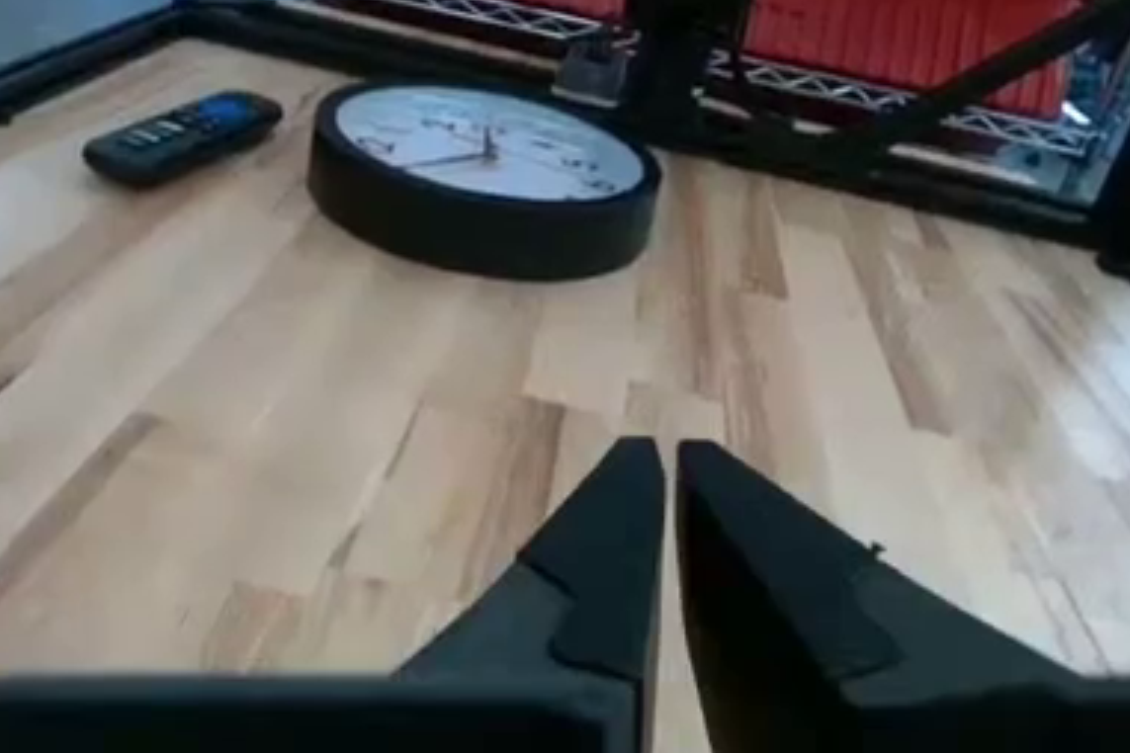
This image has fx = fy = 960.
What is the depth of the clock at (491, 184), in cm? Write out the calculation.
Real size ~ 20.3 cm
Endpoints: (313, 154), (652, 211)
Size in the image = sqrt((652 - 313)**2 + (211 - 154)**2) = 344 px
Depth = focal length * real size / size in the image = 960 * 20.3 / 344 = 56.7 cm
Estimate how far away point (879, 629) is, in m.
0.06
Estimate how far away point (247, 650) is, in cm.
27.8
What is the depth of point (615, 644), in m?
0.06
